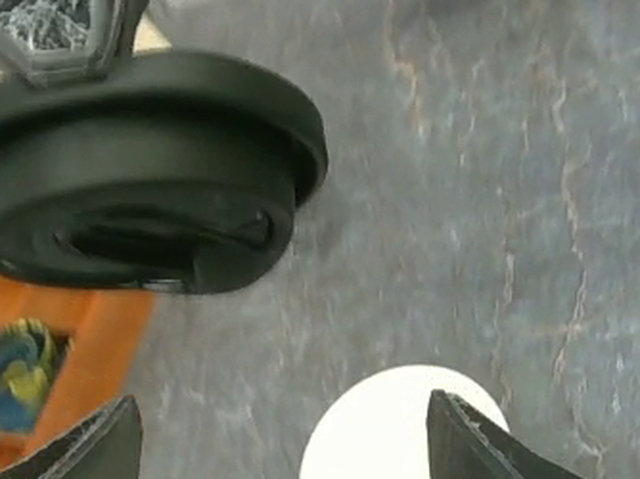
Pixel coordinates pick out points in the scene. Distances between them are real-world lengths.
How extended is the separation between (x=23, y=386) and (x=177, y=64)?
0.42 meters

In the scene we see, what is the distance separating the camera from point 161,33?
854mm

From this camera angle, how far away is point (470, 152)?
0.50 m

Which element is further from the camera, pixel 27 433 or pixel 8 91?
pixel 27 433

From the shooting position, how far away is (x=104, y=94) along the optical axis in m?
0.13

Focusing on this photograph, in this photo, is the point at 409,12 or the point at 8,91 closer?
the point at 8,91

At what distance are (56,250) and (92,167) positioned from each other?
1.31 inches

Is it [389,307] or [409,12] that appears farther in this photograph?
[409,12]

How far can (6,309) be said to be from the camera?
64.1 centimetres

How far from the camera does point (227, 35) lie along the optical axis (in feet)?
2.53

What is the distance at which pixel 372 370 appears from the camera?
0.43 metres

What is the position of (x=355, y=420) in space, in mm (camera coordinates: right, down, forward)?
(15, 75, 306)

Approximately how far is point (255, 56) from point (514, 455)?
64.7cm

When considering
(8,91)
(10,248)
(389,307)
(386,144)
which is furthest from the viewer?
(386,144)

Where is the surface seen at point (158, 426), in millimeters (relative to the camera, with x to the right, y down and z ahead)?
(-109, 125, 491)

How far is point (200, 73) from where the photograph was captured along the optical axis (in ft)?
0.44

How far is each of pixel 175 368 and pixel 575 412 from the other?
27.4 cm

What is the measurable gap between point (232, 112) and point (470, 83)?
1.407 feet

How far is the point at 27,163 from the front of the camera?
135mm

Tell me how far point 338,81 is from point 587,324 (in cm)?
31.9

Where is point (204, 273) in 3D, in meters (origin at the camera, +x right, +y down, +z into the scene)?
(-0.028, 0.008, 0.179)

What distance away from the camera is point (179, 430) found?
47.9 cm

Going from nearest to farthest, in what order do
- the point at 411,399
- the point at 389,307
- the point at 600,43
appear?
the point at 411,399, the point at 389,307, the point at 600,43
